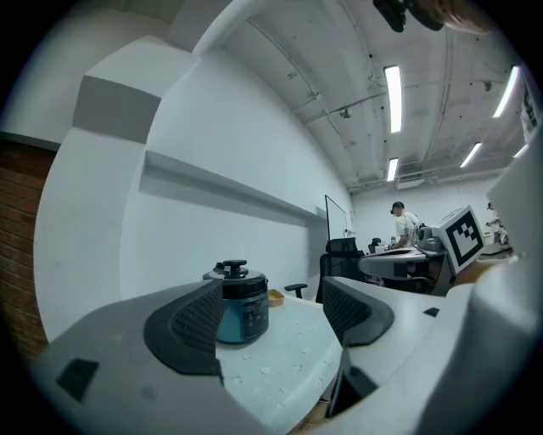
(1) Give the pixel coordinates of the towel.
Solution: Not in frame.
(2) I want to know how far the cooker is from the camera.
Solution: 33.2 cm.
